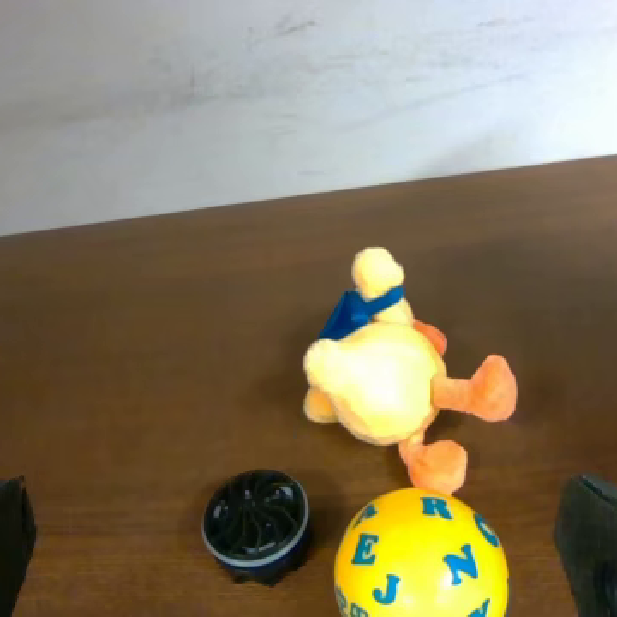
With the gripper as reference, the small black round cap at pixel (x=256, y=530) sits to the left.
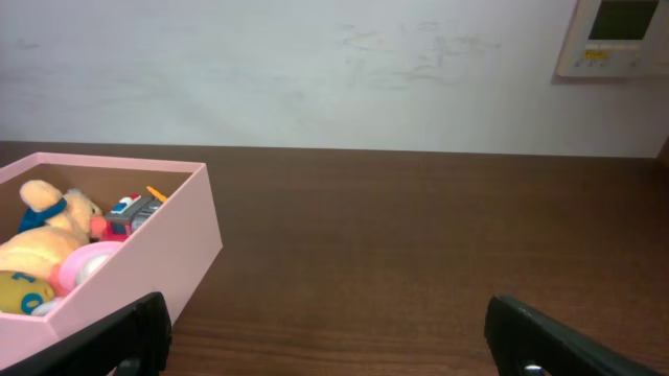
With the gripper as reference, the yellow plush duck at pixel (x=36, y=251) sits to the left.
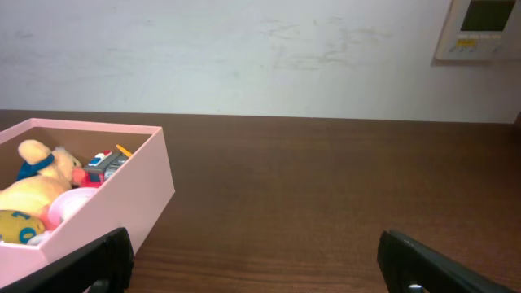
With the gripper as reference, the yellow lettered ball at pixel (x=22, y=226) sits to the left.
